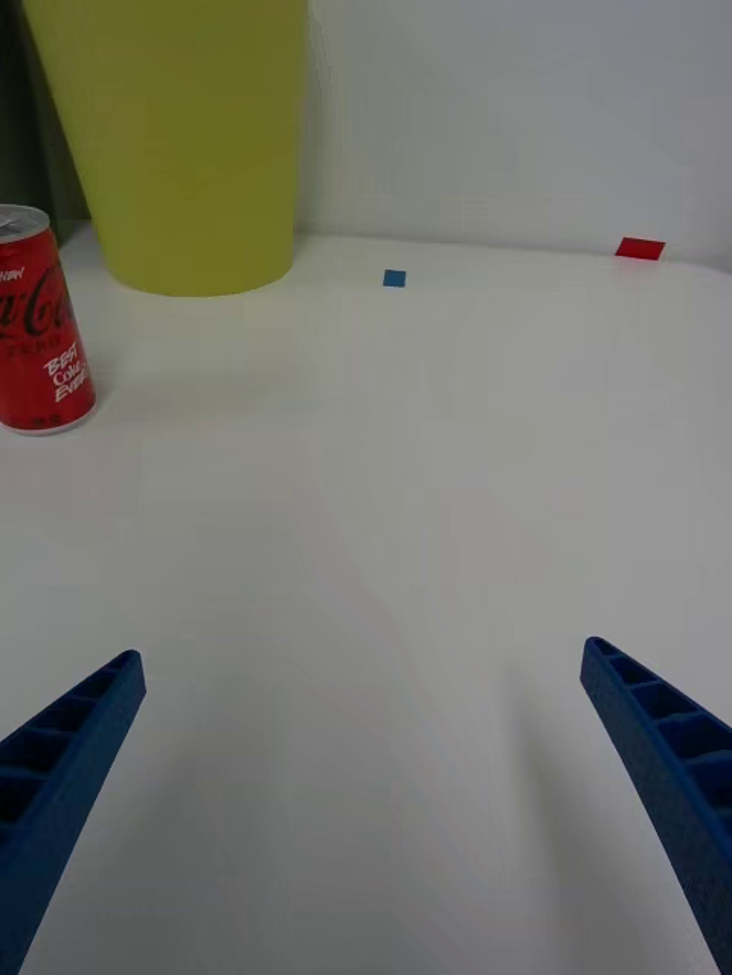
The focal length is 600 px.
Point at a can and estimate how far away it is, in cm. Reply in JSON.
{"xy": [41, 329], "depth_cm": 28.5}
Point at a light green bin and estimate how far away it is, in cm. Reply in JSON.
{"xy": [185, 137], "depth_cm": 39.0}
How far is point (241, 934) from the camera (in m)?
0.16
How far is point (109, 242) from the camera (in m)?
0.46
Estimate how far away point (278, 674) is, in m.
0.22
